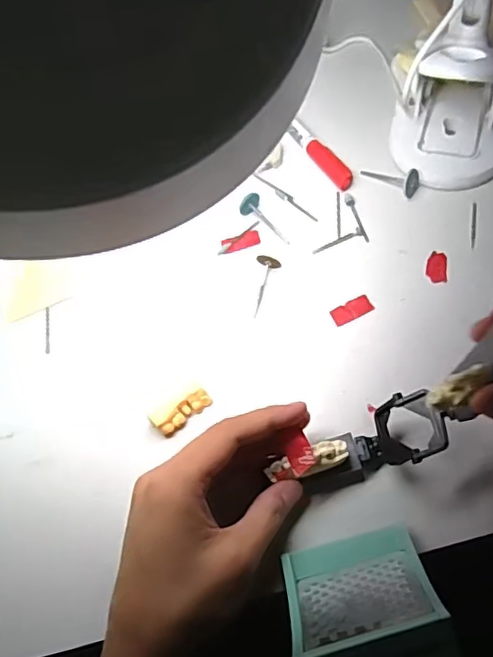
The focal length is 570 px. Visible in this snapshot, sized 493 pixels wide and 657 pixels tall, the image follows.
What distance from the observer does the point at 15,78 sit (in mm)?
237

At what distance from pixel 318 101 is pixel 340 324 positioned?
0.701 feet

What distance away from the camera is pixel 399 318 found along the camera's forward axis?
0.391m

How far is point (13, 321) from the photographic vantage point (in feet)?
1.464

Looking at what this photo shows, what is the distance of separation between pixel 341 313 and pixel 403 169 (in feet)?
0.438

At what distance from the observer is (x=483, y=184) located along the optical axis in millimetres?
436

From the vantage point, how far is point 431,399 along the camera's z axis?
0.280 metres

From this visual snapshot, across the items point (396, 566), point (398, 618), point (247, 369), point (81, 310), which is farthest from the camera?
point (81, 310)

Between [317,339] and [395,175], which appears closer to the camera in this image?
[317,339]

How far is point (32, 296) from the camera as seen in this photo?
456mm

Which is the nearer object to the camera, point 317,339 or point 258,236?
point 317,339

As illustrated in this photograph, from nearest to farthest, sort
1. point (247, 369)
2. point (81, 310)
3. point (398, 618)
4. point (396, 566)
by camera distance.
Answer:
point (398, 618)
point (396, 566)
point (247, 369)
point (81, 310)

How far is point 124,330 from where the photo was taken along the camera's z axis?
429 millimetres

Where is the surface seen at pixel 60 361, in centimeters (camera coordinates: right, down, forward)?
(-12.8, 2.7, 42.6)

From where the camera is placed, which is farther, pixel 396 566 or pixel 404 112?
pixel 404 112

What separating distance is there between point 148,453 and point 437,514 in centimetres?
19.0

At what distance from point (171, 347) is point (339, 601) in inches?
8.39

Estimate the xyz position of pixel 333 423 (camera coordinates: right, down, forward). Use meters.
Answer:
(0.056, 0.061, 0.354)

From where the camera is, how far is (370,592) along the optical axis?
0.885 feet

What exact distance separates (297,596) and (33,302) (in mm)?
290

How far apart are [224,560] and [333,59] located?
0.442 meters

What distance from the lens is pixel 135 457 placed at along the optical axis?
37.8 cm

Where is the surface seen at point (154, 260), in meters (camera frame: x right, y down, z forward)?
(-0.066, -0.047, 0.459)
